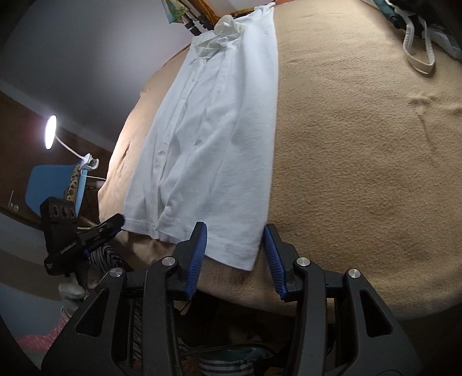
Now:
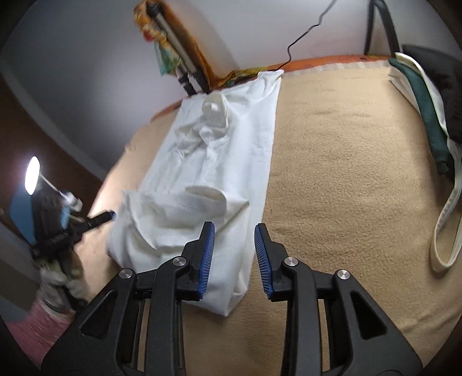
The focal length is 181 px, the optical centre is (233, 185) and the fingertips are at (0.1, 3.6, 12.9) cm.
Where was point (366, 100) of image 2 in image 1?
[338, 7]
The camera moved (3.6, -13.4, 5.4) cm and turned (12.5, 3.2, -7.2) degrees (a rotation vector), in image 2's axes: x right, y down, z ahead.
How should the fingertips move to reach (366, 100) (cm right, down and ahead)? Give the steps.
Same point in image 1: (338, 7)
Lens distortion: too large to triangulate
Depth by eye ≈ 17.0 cm
Right of the camera ≈ 17.5 cm
Down from the camera ≈ -11.2 cm
From the fingertips = (right, down, depth) − fingertips = (17.5, -11.2, 17.0) − (0.1, 3.6, 12.9) = (17.4, -14.8, 4.1) cm
If I closed now, would that point be between the fingertips? no
